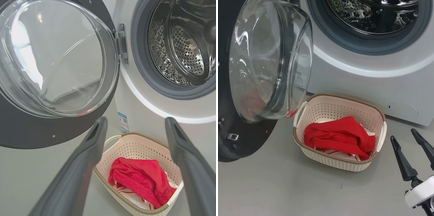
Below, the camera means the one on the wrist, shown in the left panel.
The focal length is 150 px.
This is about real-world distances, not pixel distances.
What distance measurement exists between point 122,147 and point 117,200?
0.20 m

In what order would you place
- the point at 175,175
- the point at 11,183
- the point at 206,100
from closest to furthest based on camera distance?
1. the point at 206,100
2. the point at 175,175
3. the point at 11,183

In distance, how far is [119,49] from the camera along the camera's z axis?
0.53m

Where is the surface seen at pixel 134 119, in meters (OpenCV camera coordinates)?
(0.116, 0.051, 0.643)

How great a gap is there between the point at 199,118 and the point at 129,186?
31.3cm

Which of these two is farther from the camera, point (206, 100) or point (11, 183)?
point (11, 183)

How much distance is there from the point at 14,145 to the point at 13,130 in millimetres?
34

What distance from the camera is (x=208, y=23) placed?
0.61 meters

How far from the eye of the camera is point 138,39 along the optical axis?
50.5 cm

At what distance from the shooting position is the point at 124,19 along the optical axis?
0.51m

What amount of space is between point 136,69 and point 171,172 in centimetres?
39.8

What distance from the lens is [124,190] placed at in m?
0.48

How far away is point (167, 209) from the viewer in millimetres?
346

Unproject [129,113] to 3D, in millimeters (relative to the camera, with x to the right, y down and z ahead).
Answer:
(97, 23, 650)

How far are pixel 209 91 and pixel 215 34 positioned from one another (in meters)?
0.43

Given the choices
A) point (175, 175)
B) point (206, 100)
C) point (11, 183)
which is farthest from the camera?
point (11, 183)

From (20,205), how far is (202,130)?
701 millimetres

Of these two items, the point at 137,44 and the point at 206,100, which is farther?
the point at 137,44

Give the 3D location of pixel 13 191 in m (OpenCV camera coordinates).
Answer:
(-0.386, 0.342, 0.625)

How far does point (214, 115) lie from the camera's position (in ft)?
1.25

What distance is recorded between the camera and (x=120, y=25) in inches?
20.90

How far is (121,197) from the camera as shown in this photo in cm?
39.9

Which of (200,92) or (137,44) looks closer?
(200,92)
